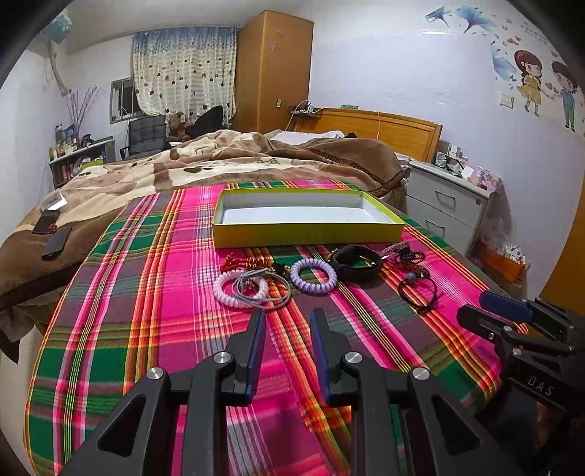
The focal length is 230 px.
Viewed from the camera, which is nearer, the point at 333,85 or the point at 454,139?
the point at 454,139

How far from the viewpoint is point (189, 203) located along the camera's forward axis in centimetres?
41.2

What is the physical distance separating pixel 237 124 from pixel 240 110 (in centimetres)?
20.9

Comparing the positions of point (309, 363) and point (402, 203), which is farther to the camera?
point (402, 203)

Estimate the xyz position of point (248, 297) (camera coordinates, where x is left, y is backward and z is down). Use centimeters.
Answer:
(3.7, -19.8, 3.7)

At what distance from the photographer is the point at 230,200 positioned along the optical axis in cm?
39.0

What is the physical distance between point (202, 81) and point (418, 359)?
3027 millimetres

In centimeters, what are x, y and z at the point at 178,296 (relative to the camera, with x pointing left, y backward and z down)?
(11.1, -20.2, 4.0)

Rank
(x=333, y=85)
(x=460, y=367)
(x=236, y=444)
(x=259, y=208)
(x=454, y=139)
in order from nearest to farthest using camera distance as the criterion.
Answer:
(x=236, y=444) → (x=460, y=367) → (x=259, y=208) → (x=454, y=139) → (x=333, y=85)

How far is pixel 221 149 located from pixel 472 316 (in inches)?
50.44

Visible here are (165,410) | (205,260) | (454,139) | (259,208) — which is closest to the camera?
(165,410)

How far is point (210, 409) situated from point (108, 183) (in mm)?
1081

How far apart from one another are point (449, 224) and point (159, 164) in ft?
4.573

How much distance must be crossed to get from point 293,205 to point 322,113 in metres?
1.815

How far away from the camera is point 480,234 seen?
2.598 ft

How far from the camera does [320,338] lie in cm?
9.2

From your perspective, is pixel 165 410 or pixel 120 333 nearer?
pixel 165 410

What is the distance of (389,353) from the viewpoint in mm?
163

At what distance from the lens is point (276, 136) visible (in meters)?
1.805

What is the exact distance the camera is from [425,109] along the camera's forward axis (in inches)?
40.67

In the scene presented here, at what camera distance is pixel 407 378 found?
66mm

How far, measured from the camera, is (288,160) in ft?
3.542

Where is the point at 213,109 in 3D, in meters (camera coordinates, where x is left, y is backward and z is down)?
(0.915, -2.152, -1.749)
